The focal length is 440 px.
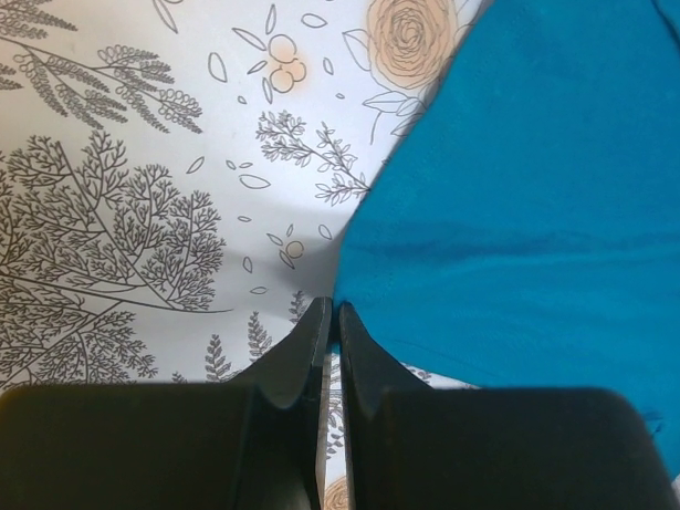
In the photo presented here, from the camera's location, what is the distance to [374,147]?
0.171 meters

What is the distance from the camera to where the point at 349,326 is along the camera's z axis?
11.4 cm

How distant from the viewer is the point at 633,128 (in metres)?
0.237

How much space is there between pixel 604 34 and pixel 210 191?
19.2 cm

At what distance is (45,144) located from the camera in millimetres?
124

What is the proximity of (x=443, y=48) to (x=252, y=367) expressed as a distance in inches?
5.68

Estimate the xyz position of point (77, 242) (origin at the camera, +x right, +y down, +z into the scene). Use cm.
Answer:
(-8.4, -0.4, 13.7)

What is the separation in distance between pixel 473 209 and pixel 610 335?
192mm

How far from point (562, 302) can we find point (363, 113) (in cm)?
18.8

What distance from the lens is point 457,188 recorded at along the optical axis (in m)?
0.196

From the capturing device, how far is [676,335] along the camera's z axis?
1.173ft

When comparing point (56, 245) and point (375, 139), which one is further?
point (375, 139)

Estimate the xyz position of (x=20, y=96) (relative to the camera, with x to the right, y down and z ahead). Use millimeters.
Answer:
(-88, -44, 118)

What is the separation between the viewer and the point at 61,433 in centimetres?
3.1

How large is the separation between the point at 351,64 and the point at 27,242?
0.398 feet

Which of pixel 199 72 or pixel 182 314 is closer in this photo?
pixel 199 72

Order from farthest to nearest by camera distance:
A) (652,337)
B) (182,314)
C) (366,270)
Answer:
(652,337), (366,270), (182,314)

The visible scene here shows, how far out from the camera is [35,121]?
0.397ft

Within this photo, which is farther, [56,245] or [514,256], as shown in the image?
[514,256]

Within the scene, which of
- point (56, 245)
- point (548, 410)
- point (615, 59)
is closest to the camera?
point (548, 410)

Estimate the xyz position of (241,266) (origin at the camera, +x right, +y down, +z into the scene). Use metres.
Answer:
(-0.037, 0.004, 0.164)

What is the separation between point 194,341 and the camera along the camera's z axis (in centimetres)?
16.7

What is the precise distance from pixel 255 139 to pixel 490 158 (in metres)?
0.110
